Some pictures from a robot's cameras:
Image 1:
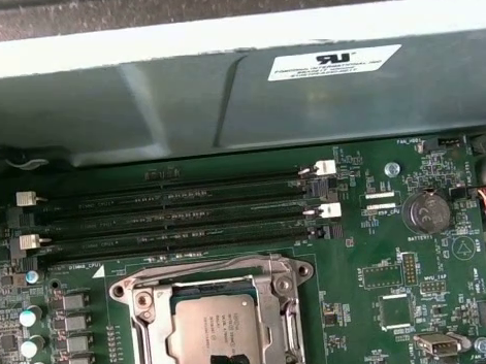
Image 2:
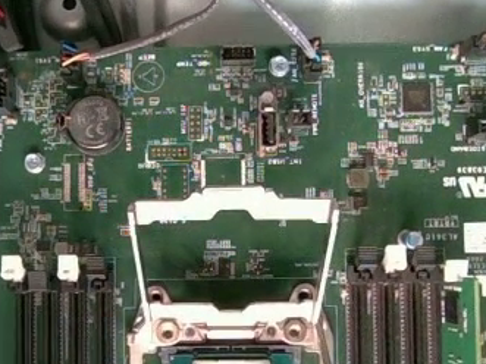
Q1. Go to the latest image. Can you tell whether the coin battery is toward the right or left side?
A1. left

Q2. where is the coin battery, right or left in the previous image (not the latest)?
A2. right

